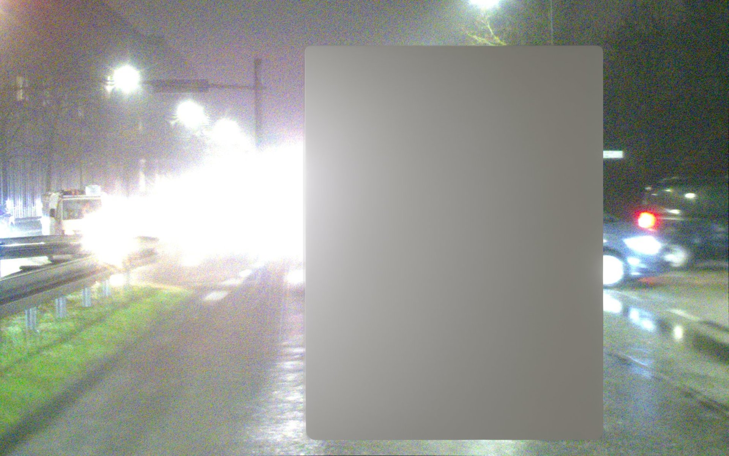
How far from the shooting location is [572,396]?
10439 mm

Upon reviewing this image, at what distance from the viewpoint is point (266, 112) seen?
42.0m

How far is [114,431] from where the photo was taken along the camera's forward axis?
881 cm

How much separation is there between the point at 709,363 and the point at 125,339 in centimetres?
558

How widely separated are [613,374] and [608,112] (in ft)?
137

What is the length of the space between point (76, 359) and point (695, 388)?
5160mm

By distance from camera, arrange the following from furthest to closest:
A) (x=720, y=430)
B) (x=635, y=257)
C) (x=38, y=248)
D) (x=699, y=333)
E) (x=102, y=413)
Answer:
(x=635, y=257), (x=38, y=248), (x=699, y=333), (x=102, y=413), (x=720, y=430)

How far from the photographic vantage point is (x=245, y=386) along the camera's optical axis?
10.8 metres

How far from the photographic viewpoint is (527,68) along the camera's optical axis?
58.1 meters

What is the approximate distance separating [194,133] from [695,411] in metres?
33.4

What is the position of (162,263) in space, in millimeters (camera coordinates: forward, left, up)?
(17054, 2620, -527)

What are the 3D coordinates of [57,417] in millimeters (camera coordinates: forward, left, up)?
(8871, 2073, -1314)

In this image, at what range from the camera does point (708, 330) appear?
50.4 feet

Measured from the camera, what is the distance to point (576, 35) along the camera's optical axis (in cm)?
5878

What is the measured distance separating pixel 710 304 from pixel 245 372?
29.1ft

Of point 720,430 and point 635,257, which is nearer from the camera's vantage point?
point 720,430

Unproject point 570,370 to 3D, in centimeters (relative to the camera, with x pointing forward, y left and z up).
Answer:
(1190, -191, -134)

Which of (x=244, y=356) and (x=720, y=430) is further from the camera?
(x=244, y=356)

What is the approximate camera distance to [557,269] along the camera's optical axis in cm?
2128

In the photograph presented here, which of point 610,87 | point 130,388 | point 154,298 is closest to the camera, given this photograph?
point 130,388

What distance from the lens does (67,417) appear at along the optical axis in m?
8.99

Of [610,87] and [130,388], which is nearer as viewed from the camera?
[130,388]

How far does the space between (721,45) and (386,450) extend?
64.7 meters
